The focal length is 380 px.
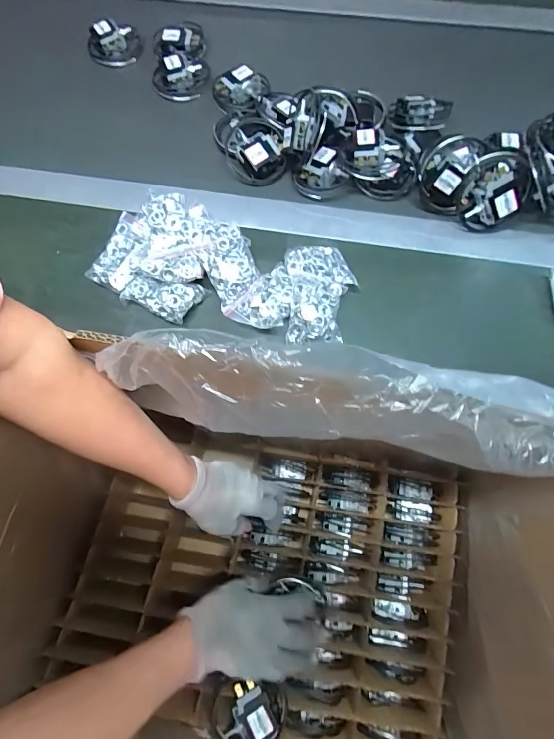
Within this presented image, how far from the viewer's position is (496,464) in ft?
0.825

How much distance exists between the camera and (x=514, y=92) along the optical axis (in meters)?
0.757

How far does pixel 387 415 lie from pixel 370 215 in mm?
335

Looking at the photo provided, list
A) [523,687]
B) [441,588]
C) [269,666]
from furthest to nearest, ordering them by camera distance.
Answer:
[441,588] → [269,666] → [523,687]

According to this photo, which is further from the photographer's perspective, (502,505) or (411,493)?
(411,493)

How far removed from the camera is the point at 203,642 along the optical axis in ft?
1.165

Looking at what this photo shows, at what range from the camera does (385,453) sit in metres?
0.531

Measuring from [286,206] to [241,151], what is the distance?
93 mm

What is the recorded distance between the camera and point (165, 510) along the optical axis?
0.576 metres

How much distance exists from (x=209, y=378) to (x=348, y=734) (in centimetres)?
46.7

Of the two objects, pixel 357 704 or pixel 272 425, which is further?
pixel 357 704

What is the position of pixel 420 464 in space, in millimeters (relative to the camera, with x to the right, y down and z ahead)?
(201, 132, 529)

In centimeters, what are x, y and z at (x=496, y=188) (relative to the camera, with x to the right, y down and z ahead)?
(24.9, -20.6, 43.1)

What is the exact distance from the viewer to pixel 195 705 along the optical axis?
1.434 ft

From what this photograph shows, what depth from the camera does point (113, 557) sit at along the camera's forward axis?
0.524m

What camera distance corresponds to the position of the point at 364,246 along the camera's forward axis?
0.467m

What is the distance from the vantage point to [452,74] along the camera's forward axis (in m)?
0.734

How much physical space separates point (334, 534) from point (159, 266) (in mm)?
408

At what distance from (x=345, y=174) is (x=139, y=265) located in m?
0.286

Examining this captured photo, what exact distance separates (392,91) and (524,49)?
0.229 metres

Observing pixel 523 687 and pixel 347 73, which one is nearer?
pixel 523 687

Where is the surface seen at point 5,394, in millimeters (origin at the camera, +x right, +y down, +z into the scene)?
(-188, 17, 261)

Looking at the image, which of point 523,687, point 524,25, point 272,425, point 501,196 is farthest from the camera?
point 524,25
